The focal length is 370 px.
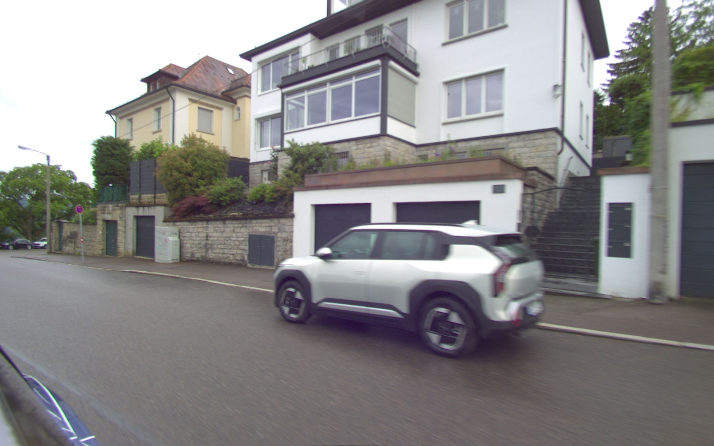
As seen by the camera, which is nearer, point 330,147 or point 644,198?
point 644,198

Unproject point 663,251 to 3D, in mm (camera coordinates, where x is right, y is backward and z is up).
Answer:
(5326, -6325, -499)

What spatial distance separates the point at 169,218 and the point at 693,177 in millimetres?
19309

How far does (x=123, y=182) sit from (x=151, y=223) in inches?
286

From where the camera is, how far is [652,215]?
6785 mm

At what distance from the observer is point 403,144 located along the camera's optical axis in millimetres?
15204

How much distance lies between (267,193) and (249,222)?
1.29 m

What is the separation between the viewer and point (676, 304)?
6.19 m

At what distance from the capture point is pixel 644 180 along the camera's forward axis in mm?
6843

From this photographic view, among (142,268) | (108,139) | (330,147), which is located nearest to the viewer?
(330,147)

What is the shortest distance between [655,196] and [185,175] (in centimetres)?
1728

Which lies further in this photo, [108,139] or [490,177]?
[108,139]

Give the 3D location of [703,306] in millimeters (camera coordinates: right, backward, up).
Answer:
(5671, -5979, -1334)

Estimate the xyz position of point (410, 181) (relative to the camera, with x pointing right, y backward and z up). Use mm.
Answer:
(1556, -9769, 1030)

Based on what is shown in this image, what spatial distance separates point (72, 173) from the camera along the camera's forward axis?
6678 cm

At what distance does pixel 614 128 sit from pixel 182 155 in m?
30.0

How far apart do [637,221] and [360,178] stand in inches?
265

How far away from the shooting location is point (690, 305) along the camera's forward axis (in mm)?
6119

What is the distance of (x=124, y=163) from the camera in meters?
24.5

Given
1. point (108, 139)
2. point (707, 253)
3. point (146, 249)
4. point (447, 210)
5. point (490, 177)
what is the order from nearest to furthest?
1. point (707, 253)
2. point (490, 177)
3. point (447, 210)
4. point (146, 249)
5. point (108, 139)

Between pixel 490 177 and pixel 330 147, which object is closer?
pixel 490 177

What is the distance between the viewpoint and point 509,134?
44.9ft

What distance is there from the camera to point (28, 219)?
202ft
